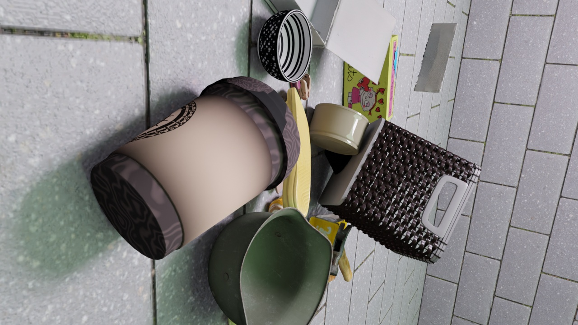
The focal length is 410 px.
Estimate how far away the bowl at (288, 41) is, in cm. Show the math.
Opposite edges: (286, 9), (287, 82)
Actual span ≈ 12.6 cm
Span in the image = √((287 − 286)² + (82 − 9)²) = 73 px
Depth = focal length × actual span / span in the image = 410 × 12.6 / 73 = 70.8 cm
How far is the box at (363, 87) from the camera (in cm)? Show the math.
Opposite edges: (393, 34), (385, 119)
Actual span ≈ 22.0 cm
Span in the image = √((393 − 385)² + (119 − 34)²) = 85 px
Depth = focal length × actual span / span in the image = 410 × 22.0 / 85 = 106.1 cm
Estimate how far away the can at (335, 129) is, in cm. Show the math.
Opposite edges: (311, 119), (362, 137)
Actual span ≈ 12.2 cm
Span in the image = √((362 − 311)² + (137 − 119)²) = 54 px
Depth = focal length × actual span / span in the image = 410 × 12.2 / 54 = 92.6 cm
